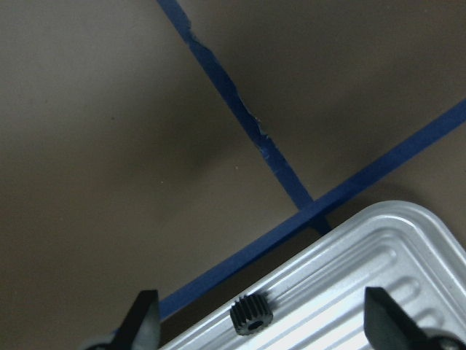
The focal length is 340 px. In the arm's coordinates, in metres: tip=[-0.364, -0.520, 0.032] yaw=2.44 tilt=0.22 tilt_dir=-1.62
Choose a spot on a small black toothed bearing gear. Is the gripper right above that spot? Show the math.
Small black toothed bearing gear: at (251, 315)
Where the gripper would land: (263, 279)
Error right in the image ≈ -0.006 m
Error up in the image ≈ -0.016 m
Image right, in the arm's axes = (cos(yaw), sin(yaw)) = (cos(2.44), sin(2.44)) = (-0.764, 0.645)
Image up, in the arm's axes = (-sin(yaw), cos(yaw)) = (-0.645, -0.764)
Move = error right * image right + error up * image up = -0.006 * (-0.764, 0.645) + (-0.016) * (-0.645, -0.764) = (0.015, 0.008) m
Target = tip + move = (-0.364, -0.520) + (0.015, 0.008) = (-0.349, -0.512) m
Distance to move = sqrt(0.015^2 + 0.008^2) = 0.017 m
Lined up (within 0.02 m)? 0.017 < 0.02, so yes
